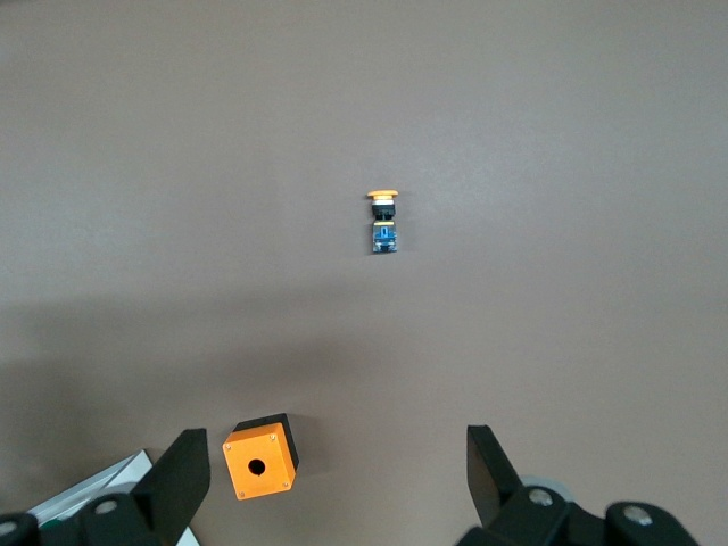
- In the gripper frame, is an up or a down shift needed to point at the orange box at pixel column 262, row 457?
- down
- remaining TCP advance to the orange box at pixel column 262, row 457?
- about 14.5 in
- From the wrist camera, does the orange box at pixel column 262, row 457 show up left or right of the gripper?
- left
